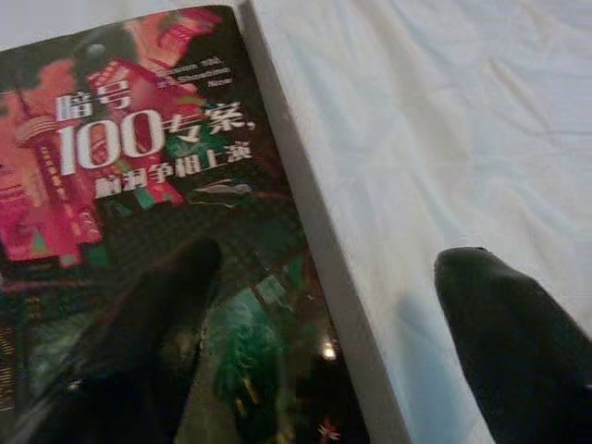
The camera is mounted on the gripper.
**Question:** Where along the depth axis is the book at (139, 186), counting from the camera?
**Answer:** About 14.8 centimetres.

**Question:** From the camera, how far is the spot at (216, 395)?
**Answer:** About 12.1 centimetres.

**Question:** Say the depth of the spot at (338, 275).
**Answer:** About 14.5 centimetres.

